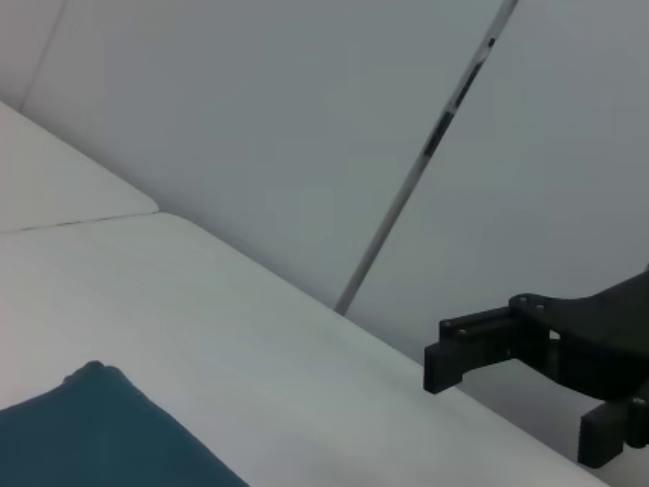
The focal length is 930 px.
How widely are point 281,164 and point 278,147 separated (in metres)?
0.016

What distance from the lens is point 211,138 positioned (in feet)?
2.845

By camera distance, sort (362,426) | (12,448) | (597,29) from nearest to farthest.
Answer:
(12,448), (362,426), (597,29)

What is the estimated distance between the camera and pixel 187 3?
33.65 inches

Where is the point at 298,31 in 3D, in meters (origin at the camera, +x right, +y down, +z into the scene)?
(-0.023, -0.190, 0.828)

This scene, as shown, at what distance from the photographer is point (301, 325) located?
761 millimetres

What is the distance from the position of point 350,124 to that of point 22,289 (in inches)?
14.06

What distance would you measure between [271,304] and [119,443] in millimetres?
325

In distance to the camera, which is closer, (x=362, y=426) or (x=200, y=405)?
(x=200, y=405)

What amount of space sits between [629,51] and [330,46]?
24.8 centimetres

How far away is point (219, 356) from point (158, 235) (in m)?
0.196

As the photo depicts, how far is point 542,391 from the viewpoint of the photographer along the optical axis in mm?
817

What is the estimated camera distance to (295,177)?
849 millimetres

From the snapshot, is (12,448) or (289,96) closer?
(12,448)

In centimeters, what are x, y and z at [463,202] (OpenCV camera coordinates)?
(12.0, -3.6, 81.0)

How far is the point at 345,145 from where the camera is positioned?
32.72 inches

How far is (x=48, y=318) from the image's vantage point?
21.89 inches

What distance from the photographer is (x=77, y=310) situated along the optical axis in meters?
0.584

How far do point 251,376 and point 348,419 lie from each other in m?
0.074

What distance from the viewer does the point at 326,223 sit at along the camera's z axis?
847 millimetres

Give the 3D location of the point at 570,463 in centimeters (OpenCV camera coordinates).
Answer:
(20.1, 18.0, 78.2)

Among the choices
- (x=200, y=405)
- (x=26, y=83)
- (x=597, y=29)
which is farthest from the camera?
(x=26, y=83)
